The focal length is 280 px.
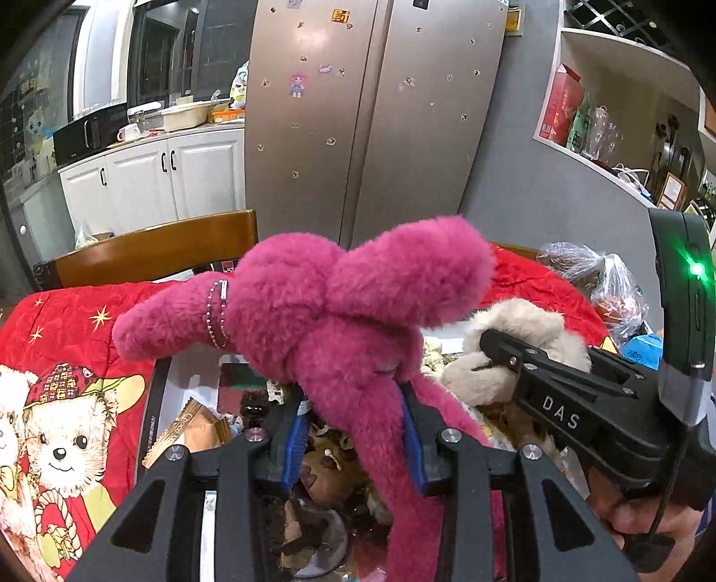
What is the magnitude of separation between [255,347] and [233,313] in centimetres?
1.4

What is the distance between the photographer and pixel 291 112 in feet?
2.392

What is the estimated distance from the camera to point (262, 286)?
3.43 inches

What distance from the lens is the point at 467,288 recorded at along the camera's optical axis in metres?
0.072

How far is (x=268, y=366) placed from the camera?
0.312 ft

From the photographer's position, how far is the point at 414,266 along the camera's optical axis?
0.239 ft

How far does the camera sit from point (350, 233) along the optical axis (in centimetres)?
112.9

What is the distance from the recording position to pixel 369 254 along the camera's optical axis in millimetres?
81

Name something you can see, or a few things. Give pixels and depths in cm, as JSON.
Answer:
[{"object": "steel fridge", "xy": [372, 112], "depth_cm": 77.5}, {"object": "wooden chair", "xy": [157, 251], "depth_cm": 34.5}, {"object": "pink toy", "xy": [340, 309], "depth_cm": 8.7}]

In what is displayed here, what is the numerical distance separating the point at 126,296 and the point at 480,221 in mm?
1202

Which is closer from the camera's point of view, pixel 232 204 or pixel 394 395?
pixel 394 395

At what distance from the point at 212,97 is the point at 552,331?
5.756 ft

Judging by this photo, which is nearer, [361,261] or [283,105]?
[361,261]

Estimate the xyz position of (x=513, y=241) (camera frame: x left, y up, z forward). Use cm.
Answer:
(-60.3, 25.3, 88.3)

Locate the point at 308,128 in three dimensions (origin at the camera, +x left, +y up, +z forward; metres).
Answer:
(0.151, 0.616, 0.782)

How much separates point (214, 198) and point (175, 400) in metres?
1.417

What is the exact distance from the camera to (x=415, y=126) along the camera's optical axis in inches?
32.34

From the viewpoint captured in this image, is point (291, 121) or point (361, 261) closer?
point (361, 261)
